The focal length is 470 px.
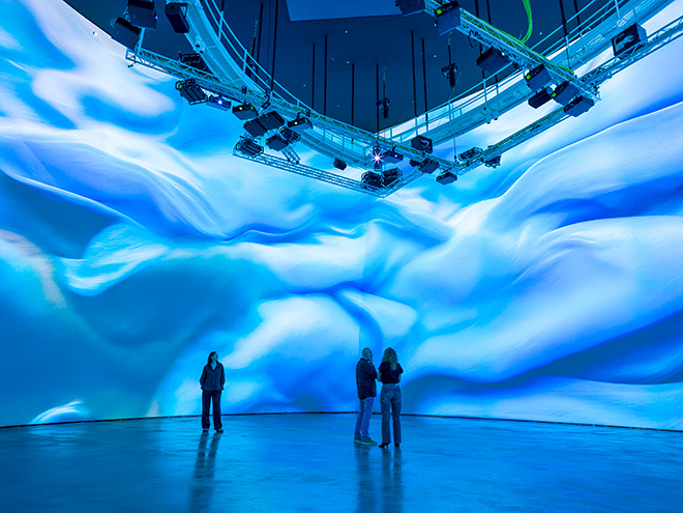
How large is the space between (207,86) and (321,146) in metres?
4.11

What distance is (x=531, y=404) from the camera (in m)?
9.55

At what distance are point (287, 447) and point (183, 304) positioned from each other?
568cm

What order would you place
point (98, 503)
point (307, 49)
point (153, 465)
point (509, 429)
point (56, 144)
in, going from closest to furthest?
point (98, 503)
point (153, 465)
point (509, 429)
point (56, 144)
point (307, 49)

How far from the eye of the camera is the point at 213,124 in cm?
1222

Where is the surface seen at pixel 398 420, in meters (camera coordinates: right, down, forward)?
(0.65, 1.85, 5.35)

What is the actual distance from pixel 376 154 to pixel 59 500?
10.1 m

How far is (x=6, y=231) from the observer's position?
812cm

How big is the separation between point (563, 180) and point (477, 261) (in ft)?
8.59

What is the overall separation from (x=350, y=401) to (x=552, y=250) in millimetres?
6266

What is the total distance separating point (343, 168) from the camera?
12.9 m

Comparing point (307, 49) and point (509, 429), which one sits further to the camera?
point (307, 49)

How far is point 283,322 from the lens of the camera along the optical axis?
11.5 m

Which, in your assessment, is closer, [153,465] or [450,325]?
[153,465]

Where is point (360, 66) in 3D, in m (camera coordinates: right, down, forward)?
(0.46, -4.60, 11.50)

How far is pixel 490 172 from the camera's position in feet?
40.6

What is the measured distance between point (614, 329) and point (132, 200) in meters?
9.83

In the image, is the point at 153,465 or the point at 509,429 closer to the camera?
the point at 153,465

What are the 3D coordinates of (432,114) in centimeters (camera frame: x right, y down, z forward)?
(258, -405, 1352)

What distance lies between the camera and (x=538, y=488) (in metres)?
3.34

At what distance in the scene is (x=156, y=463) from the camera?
157 inches

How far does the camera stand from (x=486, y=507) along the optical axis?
2781mm

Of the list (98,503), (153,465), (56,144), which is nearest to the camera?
(98,503)
